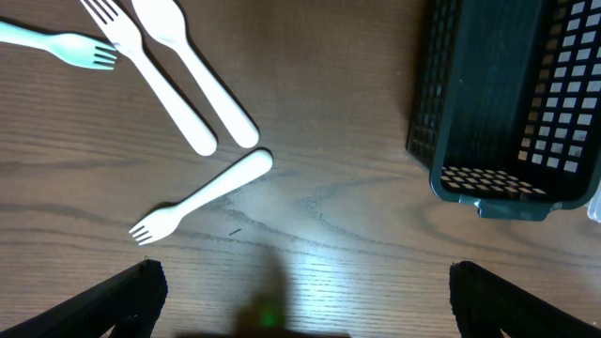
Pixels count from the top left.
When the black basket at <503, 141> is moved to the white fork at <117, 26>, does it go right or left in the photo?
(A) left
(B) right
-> A
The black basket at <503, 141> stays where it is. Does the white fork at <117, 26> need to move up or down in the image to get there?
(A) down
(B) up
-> A
